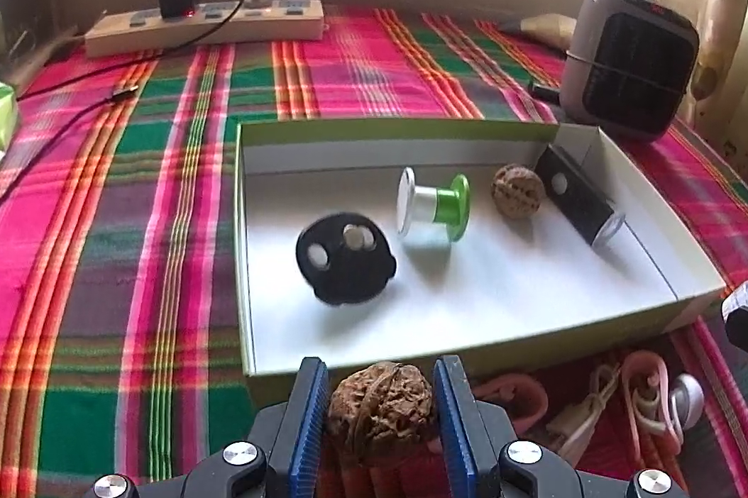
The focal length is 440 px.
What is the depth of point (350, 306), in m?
0.186
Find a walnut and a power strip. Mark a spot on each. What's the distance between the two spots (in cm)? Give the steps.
Walnut: pixel (380, 411), depth ≈ 10.3 cm
Power strip: pixel (290, 20), depth ≈ 37.3 cm
Offset in the image plane ≈ 28.0 cm
Depth offset = 37.3 - 10.3 = 27.0 cm
Distance = sqrt(offset in the image plane^2 + depth offset^2) = sqrt(28.0^2 + 27.0^2) = 38.9 cm
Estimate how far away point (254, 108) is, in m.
0.290
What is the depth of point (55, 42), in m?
0.381
